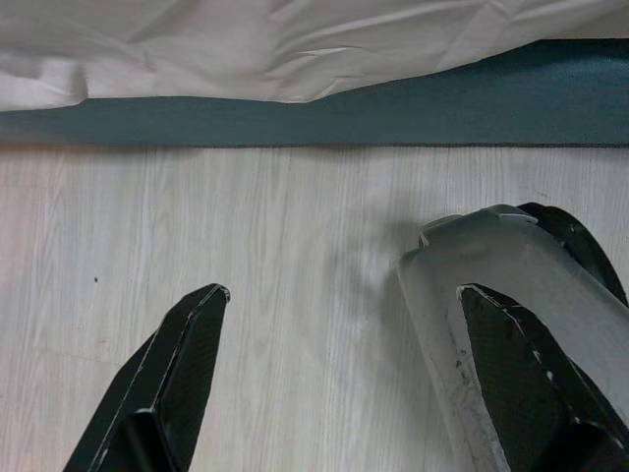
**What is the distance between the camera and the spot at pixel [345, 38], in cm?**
approximately 19.0 centimetres

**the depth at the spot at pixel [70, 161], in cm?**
approximately 57.8 centimetres

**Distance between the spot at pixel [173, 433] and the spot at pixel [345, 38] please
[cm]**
approximately 18.0 centimetres

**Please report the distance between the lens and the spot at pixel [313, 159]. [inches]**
approximately 19.3 inches

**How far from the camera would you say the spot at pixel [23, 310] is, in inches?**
approximately 22.7 inches

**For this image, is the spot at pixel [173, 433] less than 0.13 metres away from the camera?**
yes

